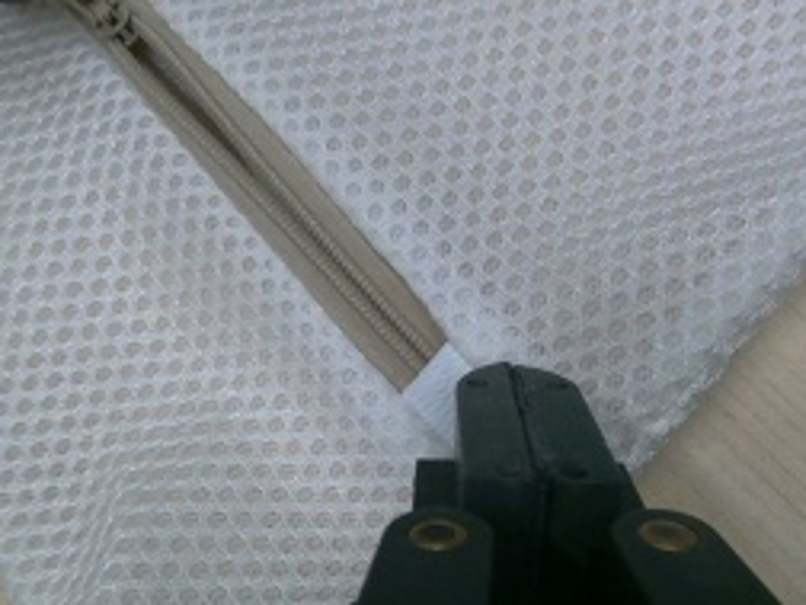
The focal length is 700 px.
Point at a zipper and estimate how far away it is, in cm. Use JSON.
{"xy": [359, 289], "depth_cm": 11.8}
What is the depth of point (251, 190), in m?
0.125
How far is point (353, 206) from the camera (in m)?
0.121
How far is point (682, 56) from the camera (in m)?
0.117
